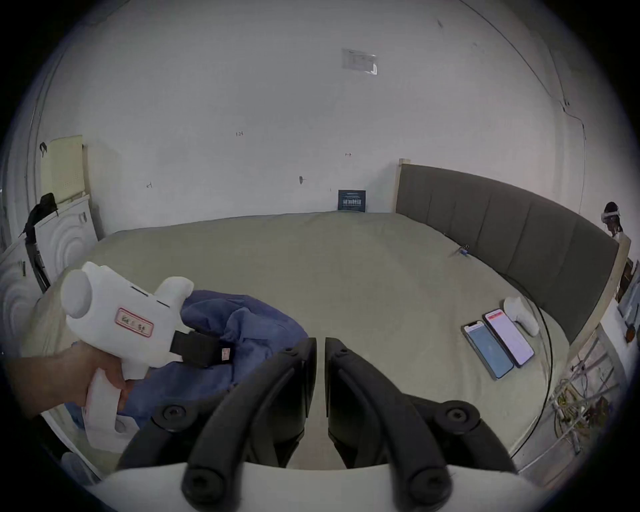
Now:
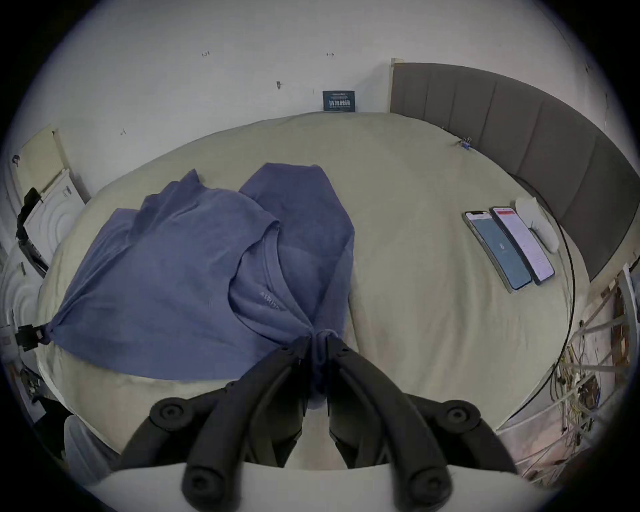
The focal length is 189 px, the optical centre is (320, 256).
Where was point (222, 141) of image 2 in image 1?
[251, 233]
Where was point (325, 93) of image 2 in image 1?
[340, 192]
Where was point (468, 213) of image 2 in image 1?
[465, 326]
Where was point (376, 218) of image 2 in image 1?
[402, 342]
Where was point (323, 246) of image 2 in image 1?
hidden
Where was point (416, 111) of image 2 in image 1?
[420, 214]
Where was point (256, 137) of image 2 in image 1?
[286, 239]
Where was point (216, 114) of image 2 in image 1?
[241, 198]
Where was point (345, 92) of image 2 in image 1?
[358, 191]
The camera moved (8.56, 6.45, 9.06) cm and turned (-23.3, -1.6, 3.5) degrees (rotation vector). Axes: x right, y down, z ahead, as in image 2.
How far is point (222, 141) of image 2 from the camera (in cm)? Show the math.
Match in image 1: (251, 233)
Lens distortion: too large to triangulate
Depth by eye ≈ 55.3 cm
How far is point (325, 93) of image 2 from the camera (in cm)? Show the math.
Match in image 1: (340, 192)
Lens distortion: too large to triangulate
Depth by eye ≈ 74.6 cm
